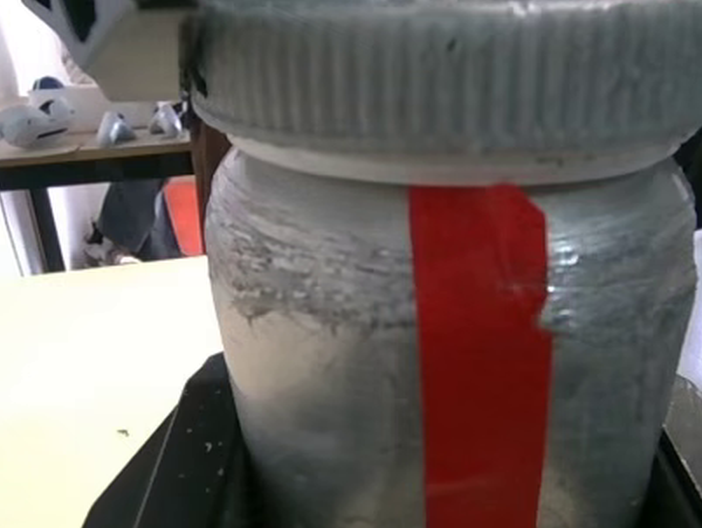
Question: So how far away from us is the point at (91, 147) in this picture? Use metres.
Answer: approximately 1.015 metres

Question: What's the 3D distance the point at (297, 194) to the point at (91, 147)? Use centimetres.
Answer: approximately 103.9 centimetres

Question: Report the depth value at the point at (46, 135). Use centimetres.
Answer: approximately 105.9 centimetres

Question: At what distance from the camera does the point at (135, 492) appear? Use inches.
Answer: approximately 2.5 inches

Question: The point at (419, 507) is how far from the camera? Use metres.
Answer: approximately 0.059 metres

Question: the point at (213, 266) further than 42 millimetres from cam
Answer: yes

